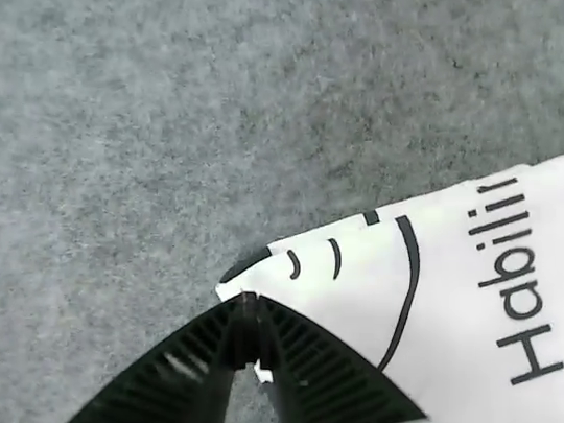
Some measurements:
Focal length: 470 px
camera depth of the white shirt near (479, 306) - 163 millimetres.
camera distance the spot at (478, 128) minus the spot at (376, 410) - 88 millimetres.
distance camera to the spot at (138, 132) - 166 millimetres.
